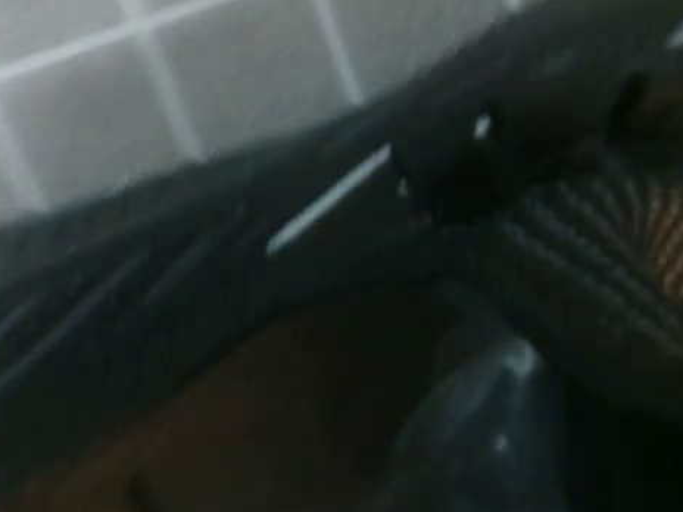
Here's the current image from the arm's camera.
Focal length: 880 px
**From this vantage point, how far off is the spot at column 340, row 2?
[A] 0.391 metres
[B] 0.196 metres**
[B] 0.196 metres

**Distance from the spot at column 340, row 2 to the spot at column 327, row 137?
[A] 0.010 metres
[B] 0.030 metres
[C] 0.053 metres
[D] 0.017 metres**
[B] 0.030 metres

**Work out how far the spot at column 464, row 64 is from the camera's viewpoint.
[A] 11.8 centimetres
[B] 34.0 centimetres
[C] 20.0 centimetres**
[C] 20.0 centimetres

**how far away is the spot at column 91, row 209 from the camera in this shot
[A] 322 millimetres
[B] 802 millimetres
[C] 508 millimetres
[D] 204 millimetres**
[D] 204 millimetres

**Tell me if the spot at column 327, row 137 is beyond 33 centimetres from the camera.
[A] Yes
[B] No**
[B] No

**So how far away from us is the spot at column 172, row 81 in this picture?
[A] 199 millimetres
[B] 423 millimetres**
[A] 199 millimetres

